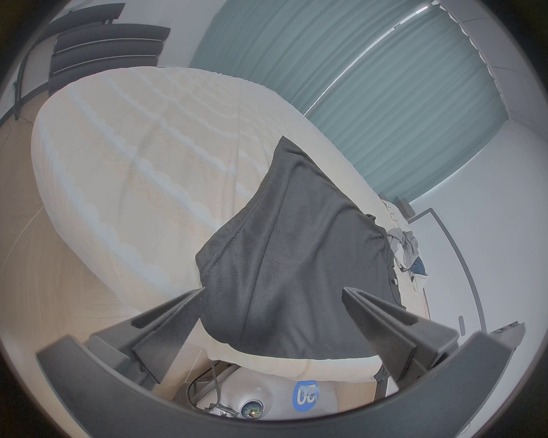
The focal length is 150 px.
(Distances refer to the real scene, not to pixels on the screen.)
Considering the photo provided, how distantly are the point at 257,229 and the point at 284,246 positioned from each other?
0.142 ft

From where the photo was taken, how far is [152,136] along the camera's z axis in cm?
14.6

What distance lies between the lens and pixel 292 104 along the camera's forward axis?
1321 mm

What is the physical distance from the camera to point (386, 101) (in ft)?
3.242

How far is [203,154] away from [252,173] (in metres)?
0.081

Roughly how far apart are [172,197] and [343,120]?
5.653 ft

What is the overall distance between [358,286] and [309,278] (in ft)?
0.505

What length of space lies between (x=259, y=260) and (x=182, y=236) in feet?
0.268

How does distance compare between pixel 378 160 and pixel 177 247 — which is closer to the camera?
pixel 177 247

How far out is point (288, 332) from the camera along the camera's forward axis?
0.137 m

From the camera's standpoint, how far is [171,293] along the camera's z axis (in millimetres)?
103

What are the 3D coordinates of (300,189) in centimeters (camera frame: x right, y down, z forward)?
(5.3, -5.8, 28.6)

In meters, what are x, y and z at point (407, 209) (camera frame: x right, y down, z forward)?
(1.659, -0.115, 1.439)

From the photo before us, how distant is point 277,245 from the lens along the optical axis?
0.185 metres

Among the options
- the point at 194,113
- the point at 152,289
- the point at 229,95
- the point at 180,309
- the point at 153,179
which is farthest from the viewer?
the point at 229,95

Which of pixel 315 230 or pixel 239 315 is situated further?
pixel 315 230

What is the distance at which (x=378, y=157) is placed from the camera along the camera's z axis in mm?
1377

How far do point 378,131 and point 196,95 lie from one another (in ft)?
5.618

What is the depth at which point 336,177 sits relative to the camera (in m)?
0.533

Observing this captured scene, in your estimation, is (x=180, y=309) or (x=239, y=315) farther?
(x=239, y=315)

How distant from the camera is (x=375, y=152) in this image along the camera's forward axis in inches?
53.54

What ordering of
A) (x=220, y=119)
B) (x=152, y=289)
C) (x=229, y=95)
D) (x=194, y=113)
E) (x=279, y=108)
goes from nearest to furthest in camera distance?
(x=152, y=289)
(x=194, y=113)
(x=220, y=119)
(x=229, y=95)
(x=279, y=108)

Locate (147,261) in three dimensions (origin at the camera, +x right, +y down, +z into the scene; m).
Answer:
(-0.106, 0.036, 0.100)
